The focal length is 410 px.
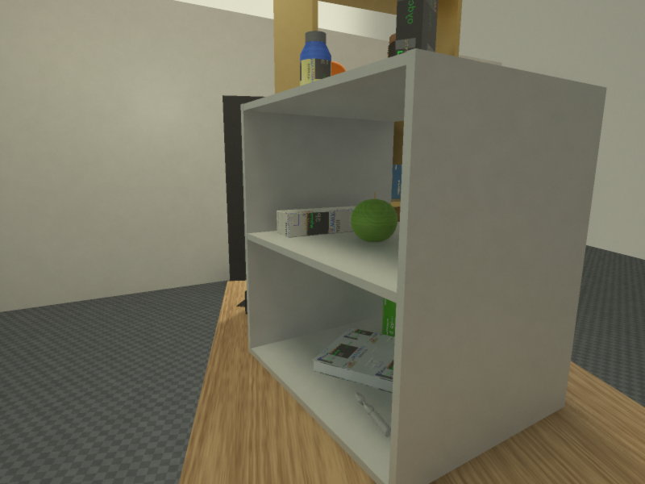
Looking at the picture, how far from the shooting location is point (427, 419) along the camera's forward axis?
1.295 feet

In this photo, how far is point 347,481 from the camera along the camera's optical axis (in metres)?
0.417

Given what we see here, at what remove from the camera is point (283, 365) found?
0.631 metres

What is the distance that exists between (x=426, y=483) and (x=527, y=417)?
172 mm

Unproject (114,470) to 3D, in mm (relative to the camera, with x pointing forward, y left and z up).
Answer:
(1563, 798, -879)

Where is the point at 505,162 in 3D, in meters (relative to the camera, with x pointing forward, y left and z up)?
(0.392, -0.176, 0.077)

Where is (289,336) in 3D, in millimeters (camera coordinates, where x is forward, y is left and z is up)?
(727, 58, -169)

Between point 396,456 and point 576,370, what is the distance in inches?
16.74

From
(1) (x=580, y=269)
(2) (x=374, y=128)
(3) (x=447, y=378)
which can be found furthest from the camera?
(2) (x=374, y=128)

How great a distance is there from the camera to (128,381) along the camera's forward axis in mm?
2192

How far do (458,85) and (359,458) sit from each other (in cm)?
38.2

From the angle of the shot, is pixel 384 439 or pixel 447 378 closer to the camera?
pixel 447 378

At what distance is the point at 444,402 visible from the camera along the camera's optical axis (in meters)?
0.404

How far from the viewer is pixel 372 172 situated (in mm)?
763

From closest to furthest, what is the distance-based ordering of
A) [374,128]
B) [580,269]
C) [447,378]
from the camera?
[447,378], [580,269], [374,128]

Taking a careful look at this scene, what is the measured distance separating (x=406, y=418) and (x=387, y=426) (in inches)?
4.15

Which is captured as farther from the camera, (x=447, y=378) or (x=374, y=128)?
(x=374, y=128)

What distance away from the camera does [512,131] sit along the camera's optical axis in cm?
39.0

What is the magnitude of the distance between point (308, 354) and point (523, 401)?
321 mm

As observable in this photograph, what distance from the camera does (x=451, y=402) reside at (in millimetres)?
410

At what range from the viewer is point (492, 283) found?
1.356 feet

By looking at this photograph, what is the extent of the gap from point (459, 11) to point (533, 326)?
683 mm

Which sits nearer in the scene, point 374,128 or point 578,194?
point 578,194
